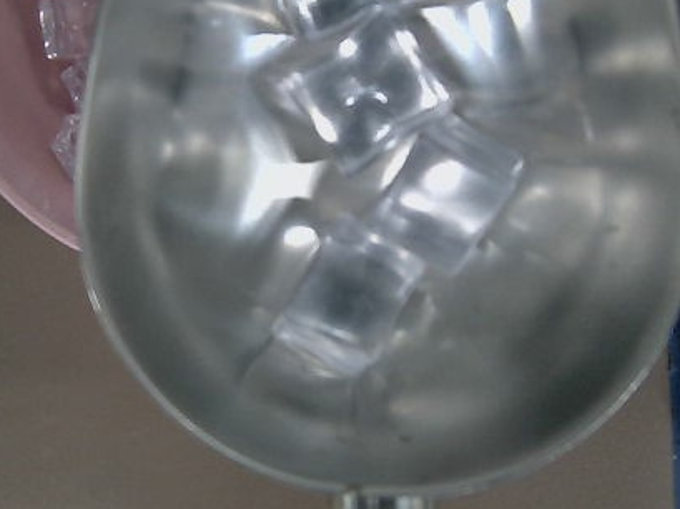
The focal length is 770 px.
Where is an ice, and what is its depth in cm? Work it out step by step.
Pixel: (354, 288)
Edge pixels: (315, 360), (384, 242)
Size in pixels = √((384 − 315)² + (360 − 242)²) = 137 px
Actual size ≈ 2.7 cm
Depth = focal length × actual size ÷ size in pixels = 770 × 2.7 ÷ 137 = 15.2 cm
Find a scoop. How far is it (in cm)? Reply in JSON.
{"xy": [388, 178], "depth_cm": 15.6}
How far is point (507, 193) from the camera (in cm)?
15.6
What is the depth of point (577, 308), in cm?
14.6
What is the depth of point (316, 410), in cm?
13.4
